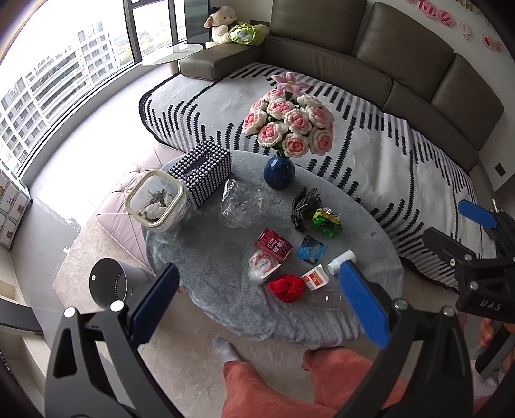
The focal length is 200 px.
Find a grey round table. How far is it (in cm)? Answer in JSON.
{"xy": [209, 267], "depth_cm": 52.6}
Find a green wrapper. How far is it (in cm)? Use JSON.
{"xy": [326, 221], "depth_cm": 56.0}
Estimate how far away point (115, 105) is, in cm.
159.8
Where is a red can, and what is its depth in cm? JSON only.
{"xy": [274, 243], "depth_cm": 51.3}
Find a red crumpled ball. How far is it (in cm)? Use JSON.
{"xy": [287, 288], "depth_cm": 45.6}
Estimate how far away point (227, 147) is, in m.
0.866
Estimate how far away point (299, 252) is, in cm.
56.4
